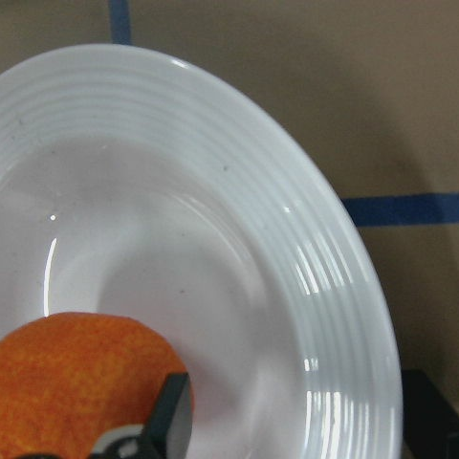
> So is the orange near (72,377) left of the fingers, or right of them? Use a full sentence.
For alignment with the orange near (72,377), the direction of travel is left.
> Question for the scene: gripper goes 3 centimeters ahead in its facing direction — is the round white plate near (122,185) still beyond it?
no
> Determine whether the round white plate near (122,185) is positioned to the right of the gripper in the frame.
no
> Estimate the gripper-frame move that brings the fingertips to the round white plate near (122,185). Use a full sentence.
The TCP reaches the round white plate near (122,185) after a tool-frame translation of 6.4 centimeters to the left, 7.3 centimeters up and 1.8 centimeters forward.
